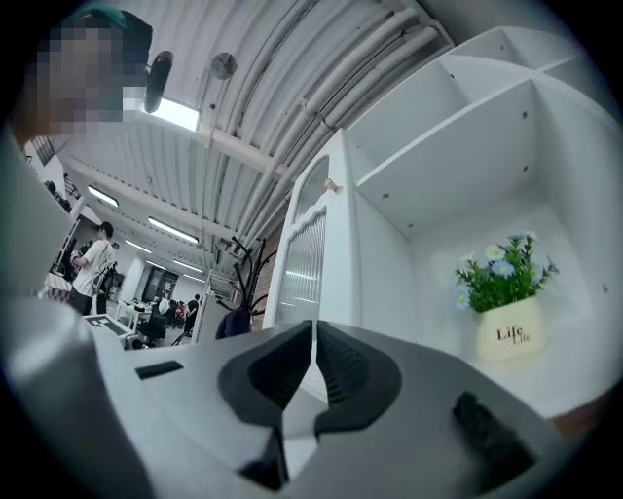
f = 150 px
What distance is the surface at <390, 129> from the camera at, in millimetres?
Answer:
Roughly 377 millimetres.
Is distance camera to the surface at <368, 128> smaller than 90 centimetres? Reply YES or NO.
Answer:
YES
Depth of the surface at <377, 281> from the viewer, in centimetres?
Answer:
About 20.2 centimetres from the camera.
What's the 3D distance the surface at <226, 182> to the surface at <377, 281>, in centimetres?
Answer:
240.9 centimetres
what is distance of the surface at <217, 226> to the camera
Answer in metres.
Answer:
Its depth is about 2.793 metres.
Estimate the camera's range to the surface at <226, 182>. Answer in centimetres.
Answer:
Close to 188.6 centimetres.
